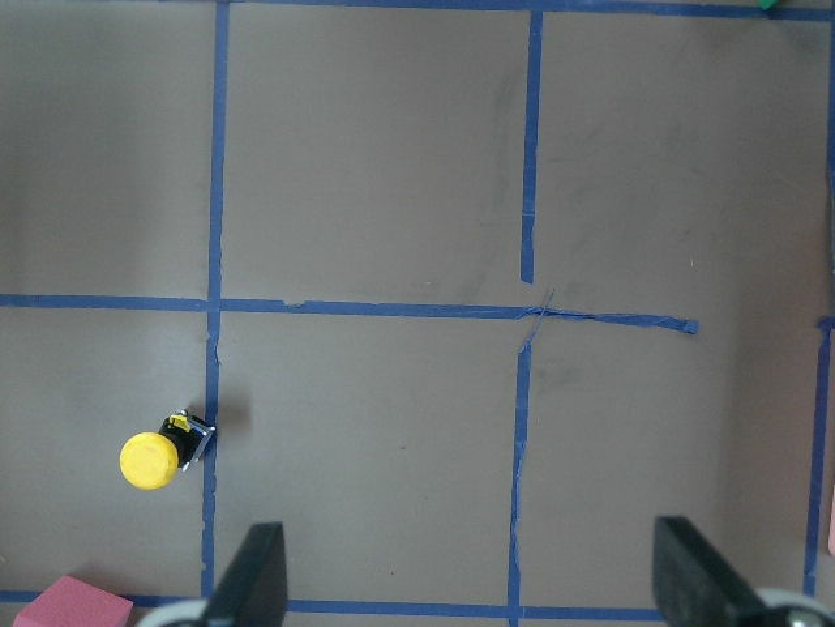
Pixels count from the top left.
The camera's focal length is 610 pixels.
Operator: How far ahead, along the approach direction, is the pink cube from the gripper fingers?
Robot: The pink cube: 257 mm.
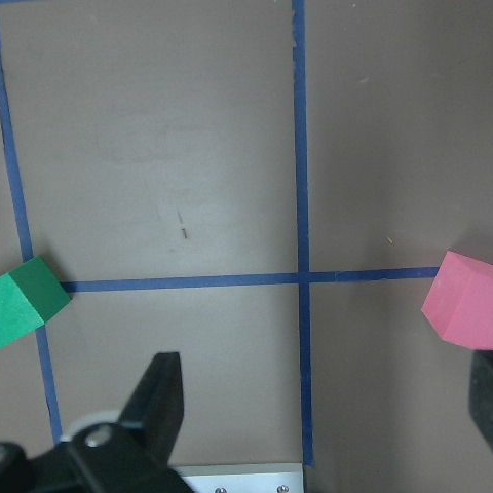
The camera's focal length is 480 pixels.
Operator: How far ahead, along the approach direction, is the pink cube from the gripper fingers?
Robot: The pink cube: 202 mm.
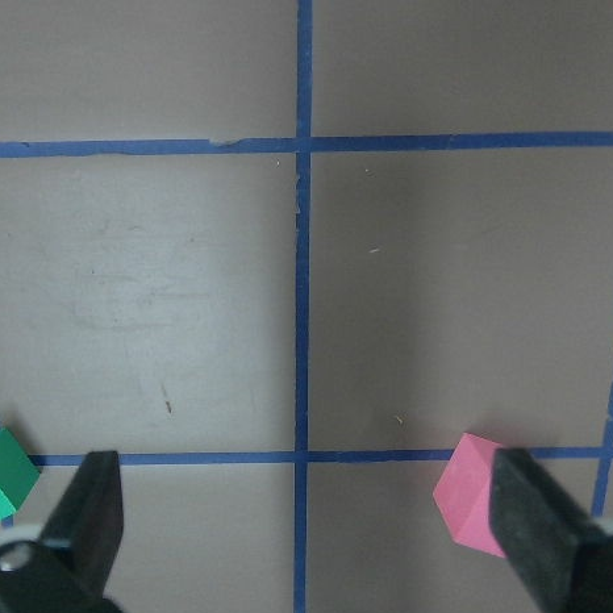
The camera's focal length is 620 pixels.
Operator: How far ahead, along the approach direction, is the pink cube from the gripper fingers?
Robot: The pink cube: 264 mm.
